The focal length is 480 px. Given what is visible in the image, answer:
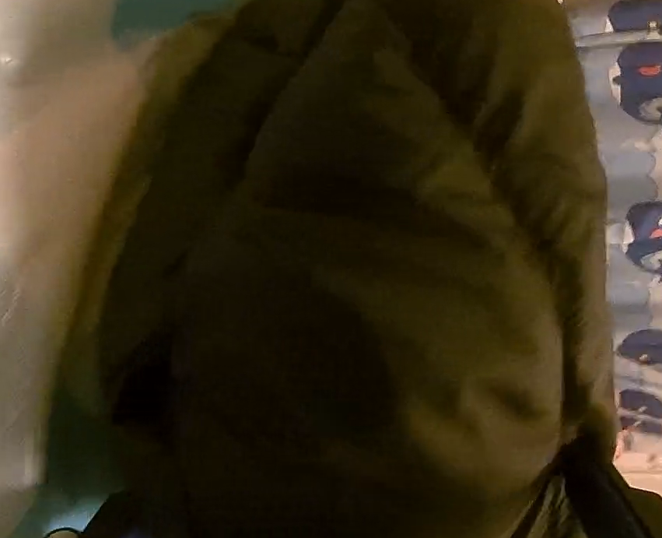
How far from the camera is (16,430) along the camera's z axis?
9.0 centimetres

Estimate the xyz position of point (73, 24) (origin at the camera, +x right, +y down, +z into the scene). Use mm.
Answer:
(-62, -59, 91)

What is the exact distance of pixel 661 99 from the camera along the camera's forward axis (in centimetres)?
86.4

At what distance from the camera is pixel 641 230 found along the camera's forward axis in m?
1.01

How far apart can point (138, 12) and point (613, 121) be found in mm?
1134

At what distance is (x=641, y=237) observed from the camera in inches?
40.64

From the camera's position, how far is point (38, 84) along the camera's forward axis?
8.7 cm

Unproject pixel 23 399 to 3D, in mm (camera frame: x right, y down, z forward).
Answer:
(-73, 28, 92)

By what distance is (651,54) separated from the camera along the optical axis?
805 millimetres

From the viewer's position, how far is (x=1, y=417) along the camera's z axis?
0.09 m

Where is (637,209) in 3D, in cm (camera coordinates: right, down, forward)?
(73.9, -16.2, 99.1)

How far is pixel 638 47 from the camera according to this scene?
81.0cm

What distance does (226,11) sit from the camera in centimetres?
14.3
